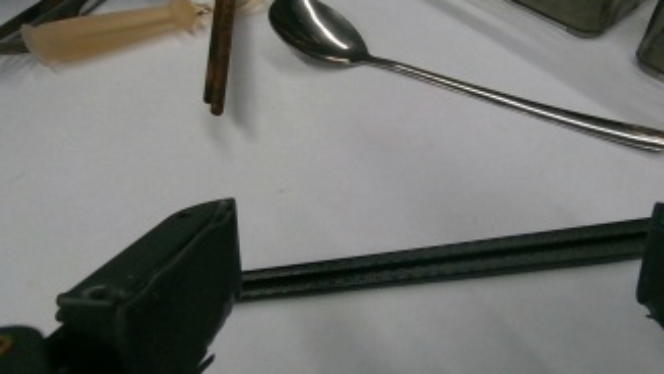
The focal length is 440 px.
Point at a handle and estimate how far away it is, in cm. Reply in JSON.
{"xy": [70, 39], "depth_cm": 22.6}
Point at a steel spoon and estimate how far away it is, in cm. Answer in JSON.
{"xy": [309, 25], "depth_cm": 20.3}
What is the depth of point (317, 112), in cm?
19.1
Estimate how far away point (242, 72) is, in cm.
21.1
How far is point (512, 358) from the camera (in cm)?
12.5
